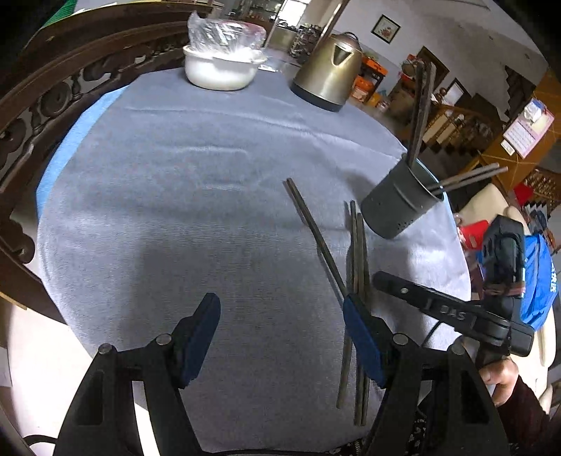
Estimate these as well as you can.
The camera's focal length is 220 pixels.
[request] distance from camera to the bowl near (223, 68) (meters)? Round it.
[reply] About 0.31 m
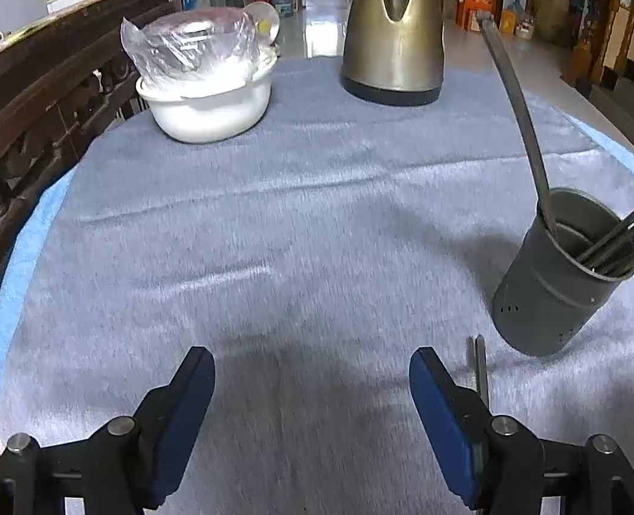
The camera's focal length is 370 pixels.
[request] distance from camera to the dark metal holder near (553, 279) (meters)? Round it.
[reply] About 0.19 m
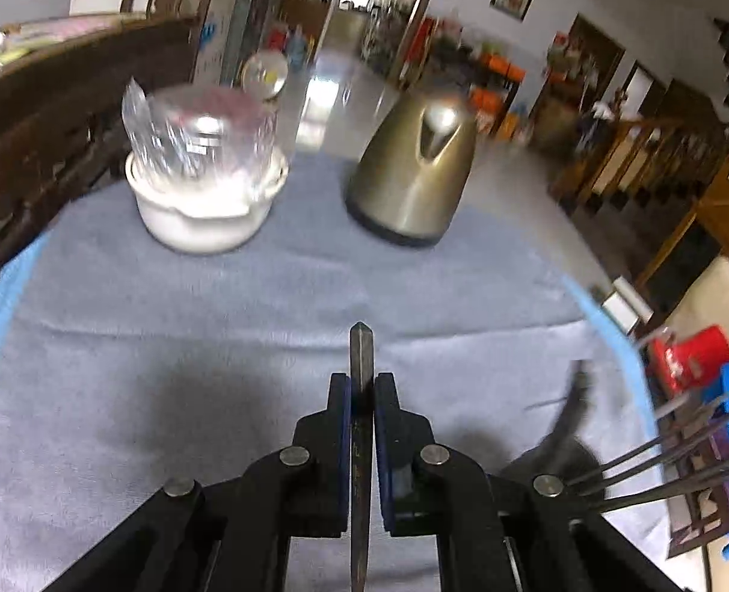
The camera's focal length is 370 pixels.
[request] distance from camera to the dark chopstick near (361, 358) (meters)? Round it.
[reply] About 0.13 m
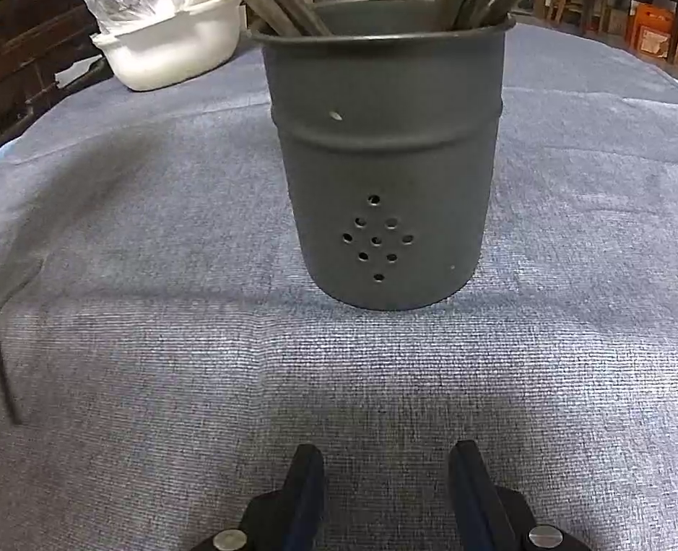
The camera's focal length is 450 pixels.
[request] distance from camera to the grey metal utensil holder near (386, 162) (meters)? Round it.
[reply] About 0.12 m
